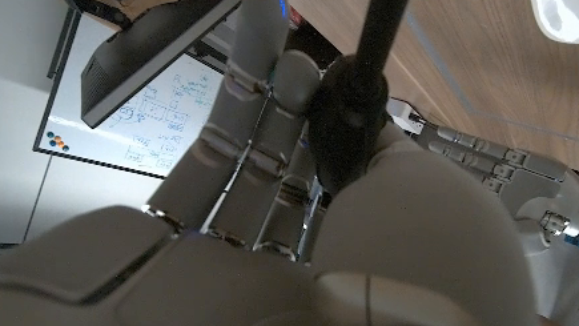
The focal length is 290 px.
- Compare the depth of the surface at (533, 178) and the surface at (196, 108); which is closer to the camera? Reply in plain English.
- It's the surface at (533, 178).
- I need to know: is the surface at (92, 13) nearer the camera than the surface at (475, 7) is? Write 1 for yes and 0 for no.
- 0
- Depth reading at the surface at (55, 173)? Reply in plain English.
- Close to 200.2 centimetres.
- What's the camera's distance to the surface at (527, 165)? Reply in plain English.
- About 35.5 centimetres from the camera.
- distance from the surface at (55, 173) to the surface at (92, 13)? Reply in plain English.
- About 161.3 centimetres apart.
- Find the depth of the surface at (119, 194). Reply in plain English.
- Somewhere near 223.6 centimetres.
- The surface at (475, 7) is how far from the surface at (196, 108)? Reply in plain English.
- About 189.5 centimetres.
